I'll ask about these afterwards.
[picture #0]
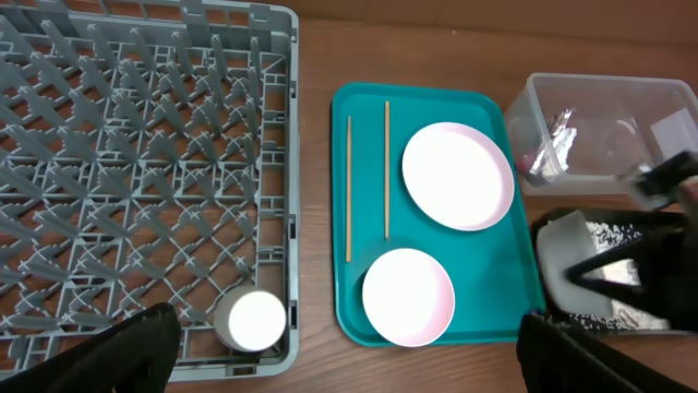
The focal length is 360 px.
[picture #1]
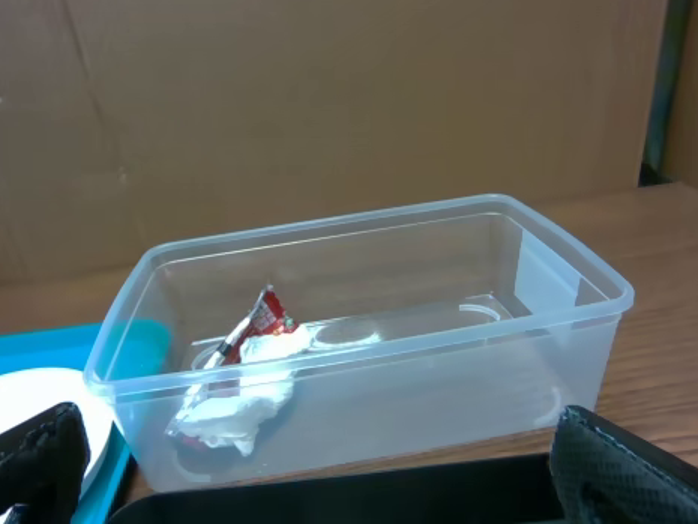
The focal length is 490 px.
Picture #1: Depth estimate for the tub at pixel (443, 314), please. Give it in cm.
43.9 cm
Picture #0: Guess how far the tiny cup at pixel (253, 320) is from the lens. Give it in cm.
34.7 cm
